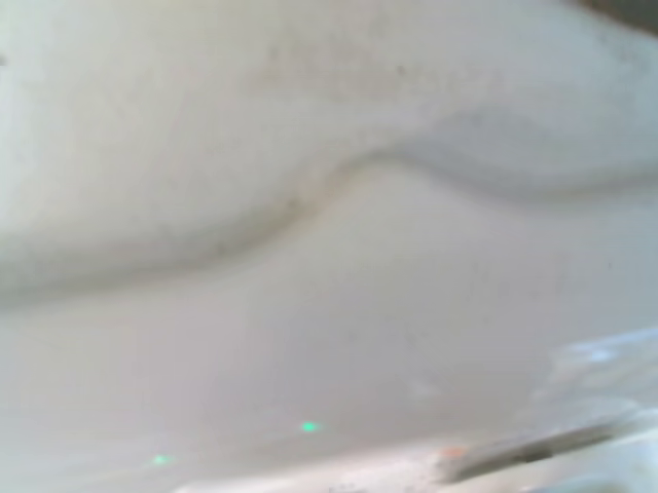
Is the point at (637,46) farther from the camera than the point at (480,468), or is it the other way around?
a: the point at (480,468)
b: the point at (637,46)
a
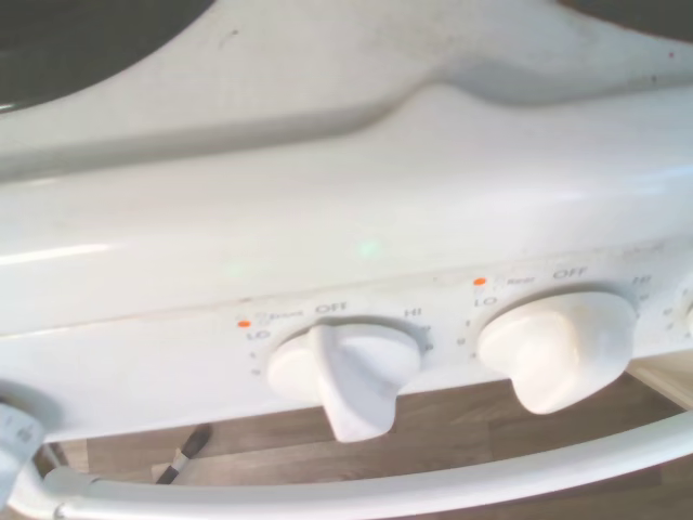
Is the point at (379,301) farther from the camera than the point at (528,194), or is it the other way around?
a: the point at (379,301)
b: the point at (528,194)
a
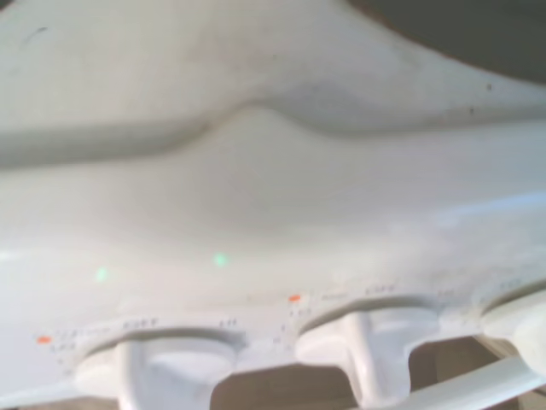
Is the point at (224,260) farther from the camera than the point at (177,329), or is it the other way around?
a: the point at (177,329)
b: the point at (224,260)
a
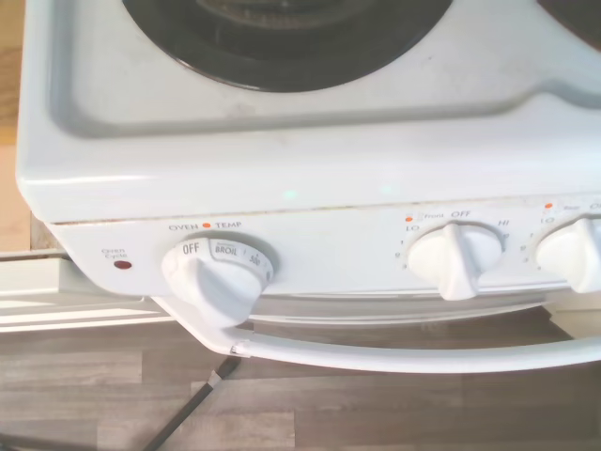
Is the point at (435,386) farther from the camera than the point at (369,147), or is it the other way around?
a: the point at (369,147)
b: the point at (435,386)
b
